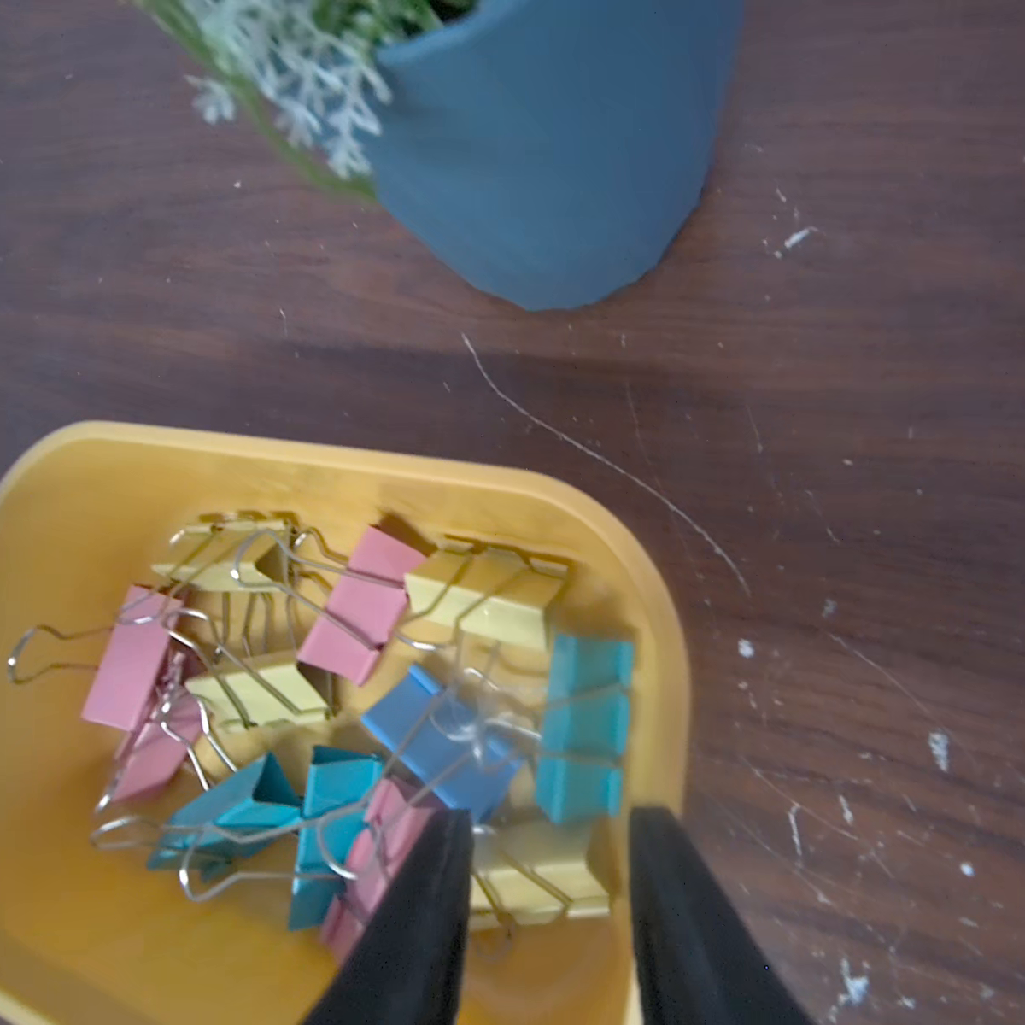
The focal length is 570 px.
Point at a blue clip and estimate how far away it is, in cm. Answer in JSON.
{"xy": [472, 784], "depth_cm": 19.0}
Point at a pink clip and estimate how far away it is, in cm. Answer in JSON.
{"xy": [370, 606], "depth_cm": 21.2}
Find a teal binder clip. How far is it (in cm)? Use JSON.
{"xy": [347, 774], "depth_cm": 20.2}
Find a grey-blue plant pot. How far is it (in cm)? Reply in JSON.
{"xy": [540, 151], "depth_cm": 12.7}
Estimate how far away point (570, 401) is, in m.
0.218
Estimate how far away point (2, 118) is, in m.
0.362
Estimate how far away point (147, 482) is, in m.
0.224
